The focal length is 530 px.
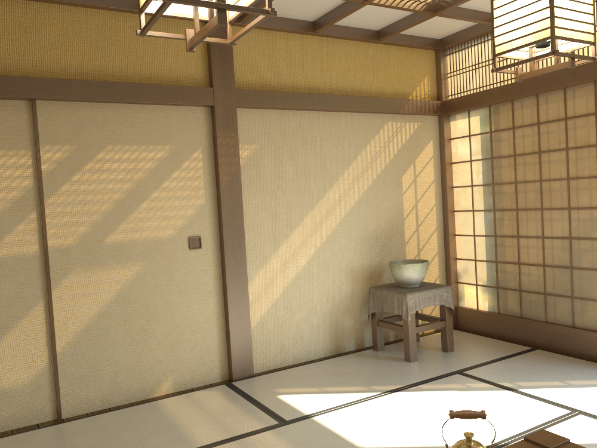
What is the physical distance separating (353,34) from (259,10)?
4.05m

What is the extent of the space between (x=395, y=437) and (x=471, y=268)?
8.85 ft

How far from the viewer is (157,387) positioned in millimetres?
4066

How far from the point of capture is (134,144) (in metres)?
3.97

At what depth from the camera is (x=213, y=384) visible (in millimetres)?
4251

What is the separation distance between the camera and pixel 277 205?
4.57m

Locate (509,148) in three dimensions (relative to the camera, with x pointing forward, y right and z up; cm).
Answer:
(490, 195, 70)

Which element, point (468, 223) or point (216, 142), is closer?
point (216, 142)

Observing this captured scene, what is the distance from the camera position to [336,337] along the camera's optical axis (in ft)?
16.1

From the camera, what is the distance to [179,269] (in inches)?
163

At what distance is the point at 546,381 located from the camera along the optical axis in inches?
152

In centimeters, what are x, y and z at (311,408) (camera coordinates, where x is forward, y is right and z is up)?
(362, 9, -126)

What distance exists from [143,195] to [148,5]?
2.99 m

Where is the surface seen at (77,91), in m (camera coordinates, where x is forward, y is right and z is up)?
(3.70, -1.54, 0.93)

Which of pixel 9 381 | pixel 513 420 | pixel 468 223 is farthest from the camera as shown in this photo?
pixel 468 223

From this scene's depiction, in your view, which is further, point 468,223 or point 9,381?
point 468,223

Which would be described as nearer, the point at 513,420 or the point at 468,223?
the point at 513,420

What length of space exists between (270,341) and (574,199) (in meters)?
2.81

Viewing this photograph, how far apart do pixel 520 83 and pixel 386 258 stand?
6.51 ft

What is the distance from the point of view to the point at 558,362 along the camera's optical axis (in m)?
4.26

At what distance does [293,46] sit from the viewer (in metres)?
4.64

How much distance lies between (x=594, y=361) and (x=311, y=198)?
2667 millimetres

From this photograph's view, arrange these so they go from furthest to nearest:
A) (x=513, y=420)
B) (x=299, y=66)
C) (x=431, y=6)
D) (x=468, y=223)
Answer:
(x=468, y=223) → (x=299, y=66) → (x=431, y=6) → (x=513, y=420)
